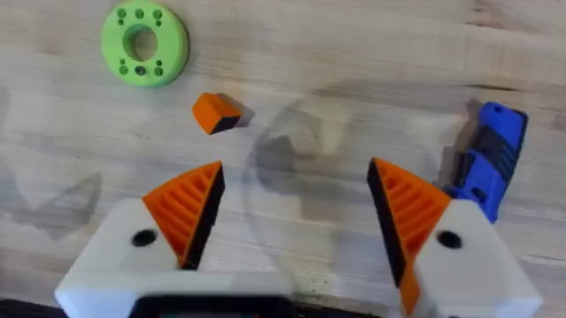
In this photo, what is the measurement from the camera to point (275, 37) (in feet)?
1.134

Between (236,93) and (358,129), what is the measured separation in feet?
0.458

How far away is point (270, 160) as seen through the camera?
0.365 metres

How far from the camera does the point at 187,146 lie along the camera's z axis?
1.211 feet

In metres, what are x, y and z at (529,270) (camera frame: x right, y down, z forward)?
(0.272, 0.131, 0.363)

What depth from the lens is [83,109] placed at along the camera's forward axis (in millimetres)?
371

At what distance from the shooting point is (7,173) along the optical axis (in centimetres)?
38.9

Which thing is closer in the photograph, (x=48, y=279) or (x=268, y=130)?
(x=268, y=130)

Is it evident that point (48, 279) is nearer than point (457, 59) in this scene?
No

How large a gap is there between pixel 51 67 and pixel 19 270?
25.9 cm

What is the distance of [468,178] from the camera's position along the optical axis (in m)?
0.319

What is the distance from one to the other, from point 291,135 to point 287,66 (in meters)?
0.075

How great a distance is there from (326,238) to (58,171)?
327mm

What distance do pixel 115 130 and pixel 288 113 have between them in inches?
7.90

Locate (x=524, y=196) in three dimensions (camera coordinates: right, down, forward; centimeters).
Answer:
(25.9, 4.6, 35.1)

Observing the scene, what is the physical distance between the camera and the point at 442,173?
0.354 metres

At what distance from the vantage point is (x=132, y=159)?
1.232 ft

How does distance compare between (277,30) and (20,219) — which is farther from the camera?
(20,219)

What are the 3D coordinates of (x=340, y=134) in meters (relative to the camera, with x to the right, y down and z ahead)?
(0.058, -0.022, 0.355)

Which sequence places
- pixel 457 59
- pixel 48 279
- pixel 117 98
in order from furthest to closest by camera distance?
pixel 48 279 → pixel 117 98 → pixel 457 59

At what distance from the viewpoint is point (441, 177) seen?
35.5 cm

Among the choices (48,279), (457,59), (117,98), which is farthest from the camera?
(48,279)

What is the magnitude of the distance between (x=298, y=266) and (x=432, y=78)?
257 millimetres
